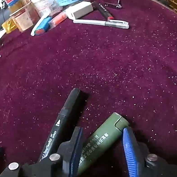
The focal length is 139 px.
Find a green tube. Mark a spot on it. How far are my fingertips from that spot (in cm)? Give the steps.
Where the fingertips would meet: at (102, 134), depth ≈ 12.9 cm
Green tube: at (100, 144), depth ≈ 11.5 cm
Ahead = object depth - fingertip depth = 11.5 - 12.9 = -1.4 cm
Right of the fingertips ≈ -0.2 cm
Down from the fingertips ≈ 0.6 cm
Straight-line distance = √(ahead² + right² + down²) = √((-1.4)² + (-0.2)² + 0.6²) = 1.5 cm
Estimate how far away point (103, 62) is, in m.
0.191
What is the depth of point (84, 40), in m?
0.236
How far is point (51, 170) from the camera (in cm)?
6.6
